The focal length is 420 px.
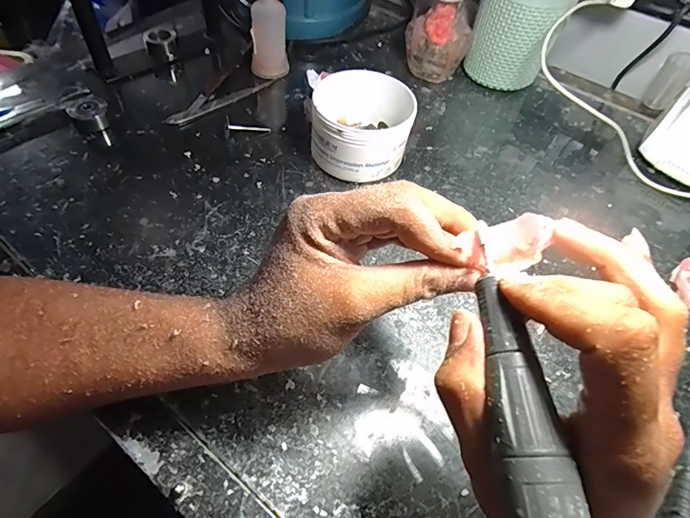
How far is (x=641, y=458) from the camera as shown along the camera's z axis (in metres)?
0.14

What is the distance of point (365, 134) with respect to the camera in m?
0.36

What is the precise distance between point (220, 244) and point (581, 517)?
11.15 inches

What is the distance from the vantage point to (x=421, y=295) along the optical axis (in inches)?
7.97

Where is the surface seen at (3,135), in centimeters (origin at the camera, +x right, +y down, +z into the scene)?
(-33.1, -12.0, 38.9)

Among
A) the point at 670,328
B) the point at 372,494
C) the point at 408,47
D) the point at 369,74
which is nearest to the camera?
the point at 670,328

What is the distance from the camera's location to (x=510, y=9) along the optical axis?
0.44 meters

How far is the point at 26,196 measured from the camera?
34.8cm

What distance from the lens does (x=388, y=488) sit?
9.76 inches

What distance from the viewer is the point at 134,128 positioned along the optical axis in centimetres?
41.3

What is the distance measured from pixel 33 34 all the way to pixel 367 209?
2.514 feet

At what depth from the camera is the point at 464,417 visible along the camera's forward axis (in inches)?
6.56

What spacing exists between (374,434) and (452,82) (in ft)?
1.38

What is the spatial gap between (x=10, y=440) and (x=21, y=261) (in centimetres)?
91.0

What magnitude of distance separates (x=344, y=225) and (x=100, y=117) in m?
0.34

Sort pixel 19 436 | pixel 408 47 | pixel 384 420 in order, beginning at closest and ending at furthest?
pixel 384 420 → pixel 408 47 → pixel 19 436

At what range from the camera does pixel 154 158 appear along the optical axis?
15.41 inches

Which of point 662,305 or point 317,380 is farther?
point 317,380

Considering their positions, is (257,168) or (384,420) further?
(257,168)

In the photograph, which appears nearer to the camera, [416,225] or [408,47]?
[416,225]

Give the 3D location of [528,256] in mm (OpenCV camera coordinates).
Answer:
(84, -1, 197)

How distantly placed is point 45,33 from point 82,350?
0.72m

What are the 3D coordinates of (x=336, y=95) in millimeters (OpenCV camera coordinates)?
(-8, -157, 404)
